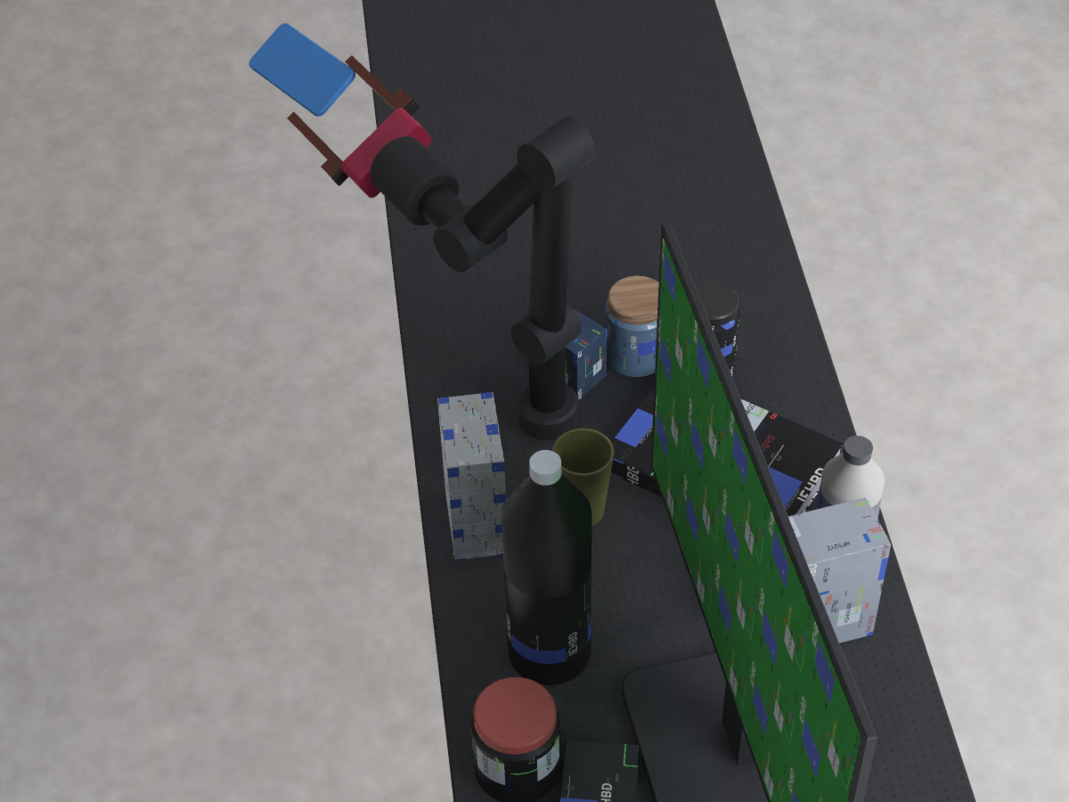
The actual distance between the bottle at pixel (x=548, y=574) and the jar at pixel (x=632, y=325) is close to 0.46 metres.
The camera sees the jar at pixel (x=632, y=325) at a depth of 2.17 metres.
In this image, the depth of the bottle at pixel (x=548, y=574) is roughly 1.80 metres.
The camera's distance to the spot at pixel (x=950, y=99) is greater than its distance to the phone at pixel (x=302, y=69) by 1.83 metres.
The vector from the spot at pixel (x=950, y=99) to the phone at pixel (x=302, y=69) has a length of 2.19 metres.
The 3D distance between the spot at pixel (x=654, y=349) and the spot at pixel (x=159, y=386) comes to 1.53 metres.
